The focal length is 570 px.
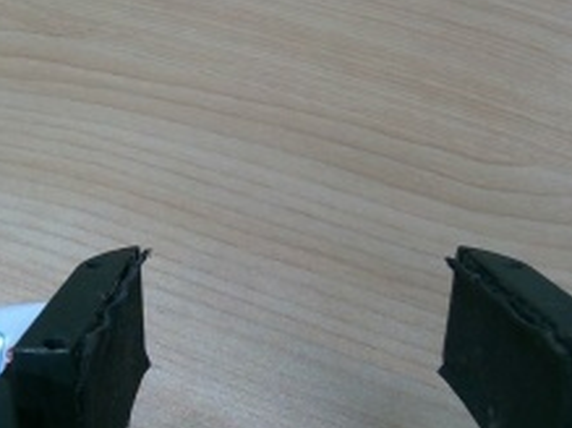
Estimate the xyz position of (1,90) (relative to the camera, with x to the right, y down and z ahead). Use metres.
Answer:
(-0.097, -0.042, 0.190)

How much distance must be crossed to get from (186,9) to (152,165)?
0.076 metres

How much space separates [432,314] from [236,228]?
0.057 m

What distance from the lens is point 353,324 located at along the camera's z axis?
14.2 cm

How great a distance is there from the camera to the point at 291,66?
19.7cm

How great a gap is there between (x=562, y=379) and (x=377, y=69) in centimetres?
14.4

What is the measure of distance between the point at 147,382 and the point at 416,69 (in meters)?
0.133

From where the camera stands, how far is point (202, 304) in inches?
5.69

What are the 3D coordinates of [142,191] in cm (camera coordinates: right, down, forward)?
(-4.2, -0.6, 16.6)

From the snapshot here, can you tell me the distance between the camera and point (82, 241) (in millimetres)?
155

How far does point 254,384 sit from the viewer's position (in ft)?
0.435

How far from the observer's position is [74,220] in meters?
0.159

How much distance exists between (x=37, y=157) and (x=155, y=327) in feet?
0.235

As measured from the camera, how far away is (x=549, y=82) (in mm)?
192

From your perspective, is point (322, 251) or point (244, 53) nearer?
point (322, 251)

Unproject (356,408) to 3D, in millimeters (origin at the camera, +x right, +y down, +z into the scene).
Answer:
(16, 45, 130)

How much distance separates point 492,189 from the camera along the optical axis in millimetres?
167

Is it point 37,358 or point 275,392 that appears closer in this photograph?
point 37,358

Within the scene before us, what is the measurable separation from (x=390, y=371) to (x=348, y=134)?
76 millimetres

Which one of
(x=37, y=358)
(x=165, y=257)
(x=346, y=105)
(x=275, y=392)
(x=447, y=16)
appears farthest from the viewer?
(x=447, y=16)

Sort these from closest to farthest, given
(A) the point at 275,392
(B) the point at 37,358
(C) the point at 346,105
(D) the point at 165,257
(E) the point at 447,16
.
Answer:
(B) the point at 37,358, (A) the point at 275,392, (D) the point at 165,257, (C) the point at 346,105, (E) the point at 447,16

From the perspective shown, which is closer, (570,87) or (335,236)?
(335,236)

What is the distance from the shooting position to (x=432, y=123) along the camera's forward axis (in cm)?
18.2
